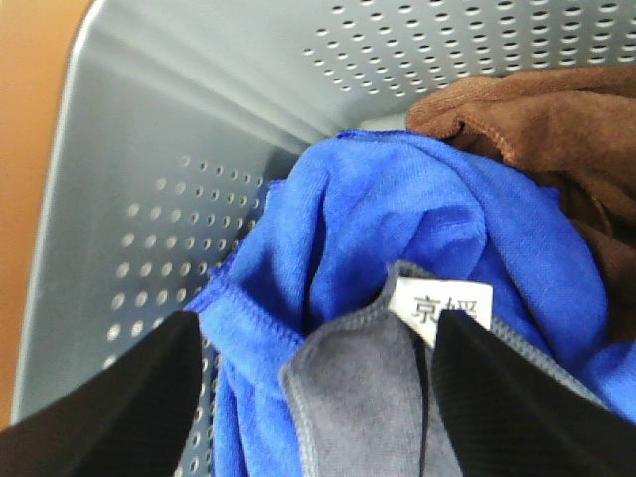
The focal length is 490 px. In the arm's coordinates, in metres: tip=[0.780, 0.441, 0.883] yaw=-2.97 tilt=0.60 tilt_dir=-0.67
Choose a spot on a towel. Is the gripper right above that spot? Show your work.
Towel: at (358, 397)
Going straight down, the gripper lands at: (362, 325)
Gap right in the image ≈ -0.004 m
Gap up in the image ≈ -0.026 m
Image right, in the arm's axes = (cos(yaw), sin(yaw)) = (cos(-2.97), sin(-2.97)) = (-0.985, -0.171)
Image up, in the arm's axes = (-sin(yaw), cos(yaw)) = (0.171, -0.985)
Move = gap right · image right + gap up · image up = -0.004 · (-0.985, -0.171) + (-0.026) · (0.171, -0.985) = (-0.001, 0.026) m
Target = tip + move = (0.780, 0.441) + (-0.001, 0.026) = (0.779, 0.467) m
Distance to move = √((-0.001)² + 0.026²) = 0.026 m
Lined up (within 0.02 m)? 0.026 ≥ 0.02, so no
